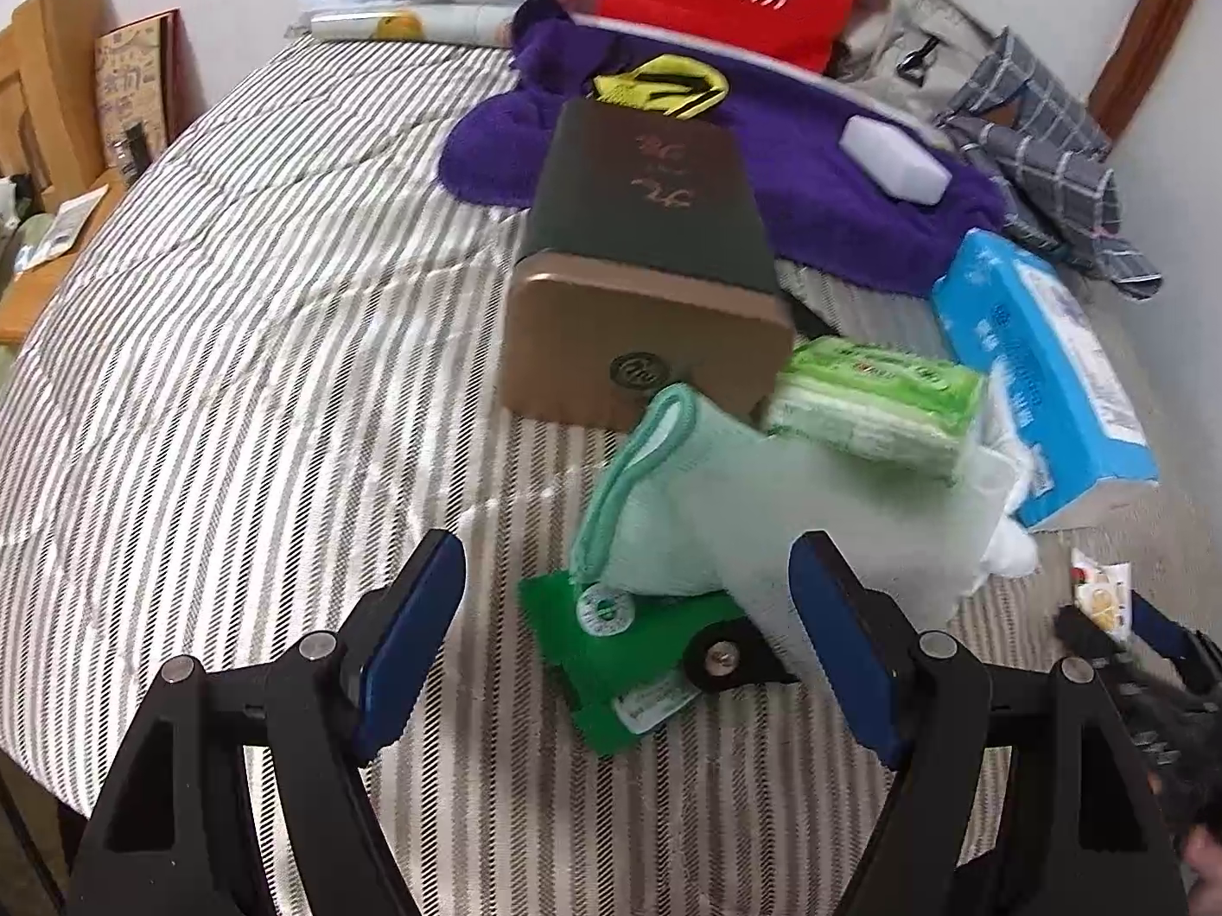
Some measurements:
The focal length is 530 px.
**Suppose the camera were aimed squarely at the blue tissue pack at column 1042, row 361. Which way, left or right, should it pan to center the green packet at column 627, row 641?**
left

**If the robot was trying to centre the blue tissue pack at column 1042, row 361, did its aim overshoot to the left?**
yes

